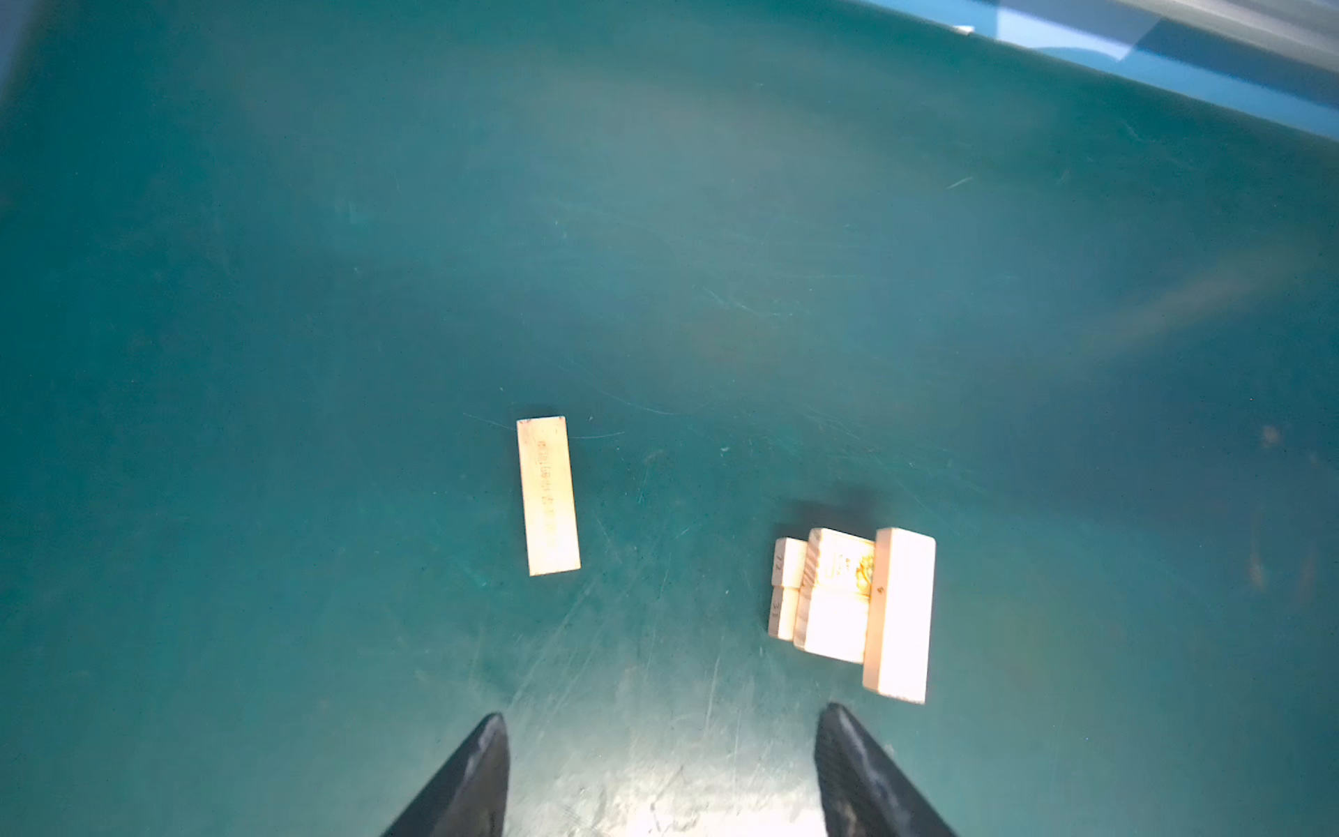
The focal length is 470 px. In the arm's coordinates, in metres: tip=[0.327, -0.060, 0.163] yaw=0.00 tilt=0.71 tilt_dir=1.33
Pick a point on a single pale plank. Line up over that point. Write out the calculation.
Single pale plank: pixel (549, 496)
Spot straight below the gripper: (595, 640)
Offset right in the image ≈ -0.025 m
Offset up in the image ≈ 0.067 m
Image right, in the arm's axes = (cos(yaw), sin(yaw)) = (cos(0.00), sin(0.00)) = (1.000, 0.000)
Image up, in the arm's axes = (-sin(yaw), cos(yaw)) = (0.000, 1.000)
Move = offset right · image right + offset up · image up = -0.025 · (1.000, 0.000) + 0.067 · (0.000, 1.000) = (-0.025, 0.067) m
Goal = tip + move = (0.327, -0.060) + (-0.025, 0.067) = (0.302, 0.007) m
Distance to move = √((-0.025)² + 0.067²) = 0.072 m
Lined up before the move (within 0.02 m)? 0.072 ≥ 0.02, so no
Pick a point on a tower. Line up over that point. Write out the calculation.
Tower: pixel (897, 615)
Spot straight below the gripper: (595, 640)
Offset right in the image ≈ 0.144 m
Offset up in the image ≈ 0.011 m
Image right, in the arm's axes = (cos(yaw), sin(yaw)) = (cos(0.00), sin(0.00)) = (1.000, 0.000)
Image up, in the arm's axes = (-sin(yaw), cos(yaw)) = (0.000, 1.000)
Move = offset right · image right + offset up · image up = 0.144 · (1.000, 0.000) + 0.011 · (0.000, 1.000) = (0.144, 0.011) m
Goal = tip + move = (0.327, -0.060) + (0.144, 0.011) = (0.471, -0.049) m
Distance to move = √(0.144² + 0.011²) = 0.144 m
Lined up before the move (within 0.02 m)? 0.144 ≥ 0.02, so no
